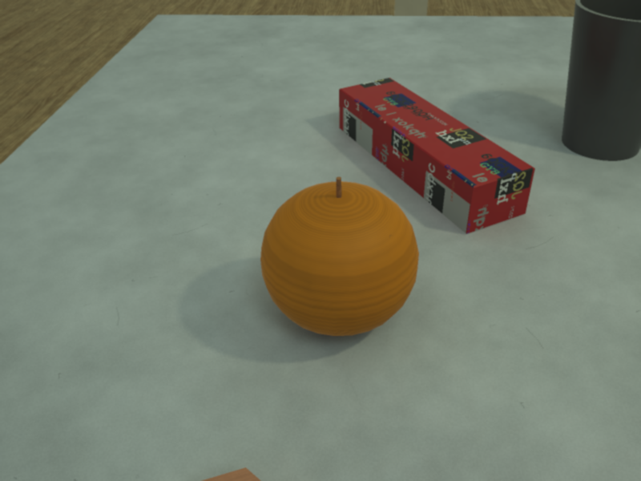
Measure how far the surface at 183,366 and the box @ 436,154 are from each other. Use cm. About 20.8 cm.
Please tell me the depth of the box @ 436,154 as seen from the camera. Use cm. About 39.2 cm.
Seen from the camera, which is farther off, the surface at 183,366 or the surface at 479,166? The surface at 479,166.
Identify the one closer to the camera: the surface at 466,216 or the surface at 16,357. The surface at 16,357.
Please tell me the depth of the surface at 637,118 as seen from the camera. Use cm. About 42.5 cm.
